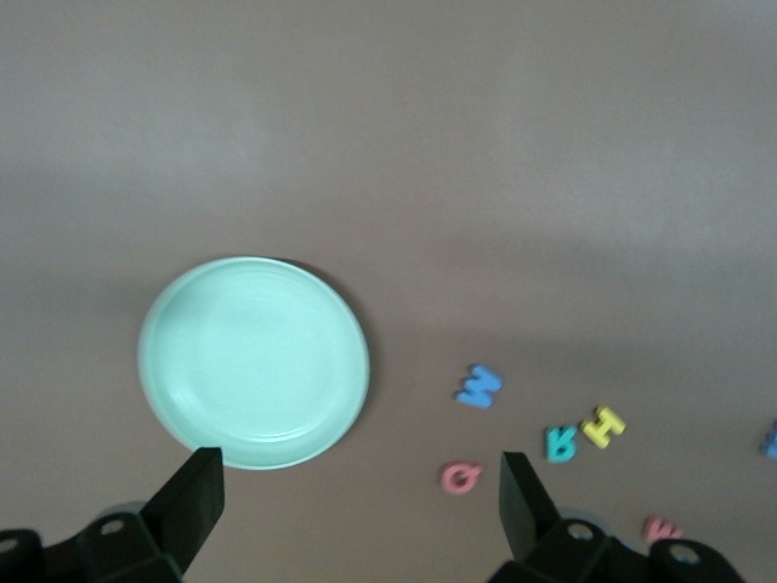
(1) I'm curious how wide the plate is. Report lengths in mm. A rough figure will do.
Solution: 201
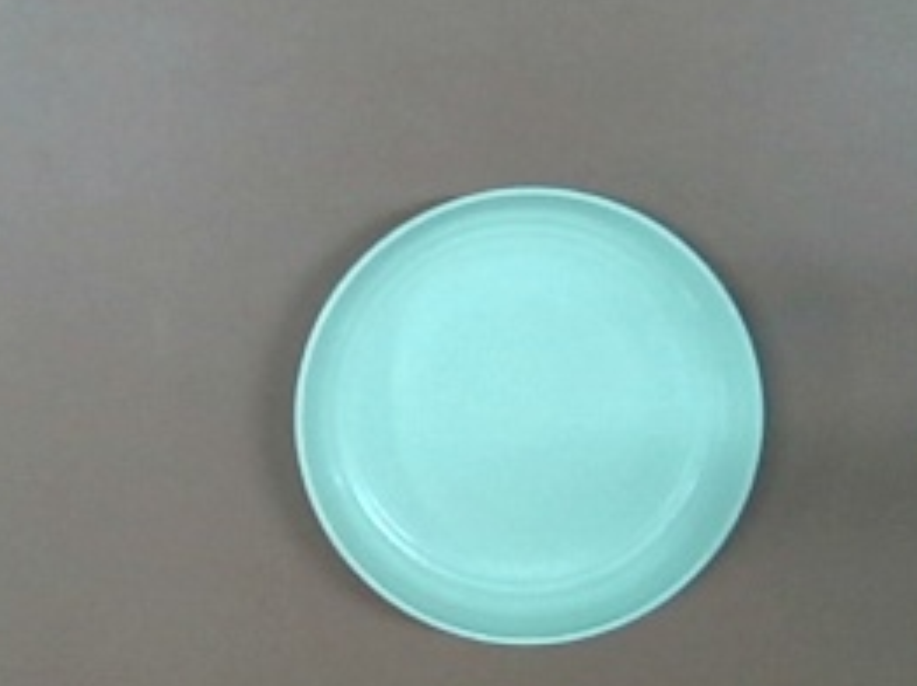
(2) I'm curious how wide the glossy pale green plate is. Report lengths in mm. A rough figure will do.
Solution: 197
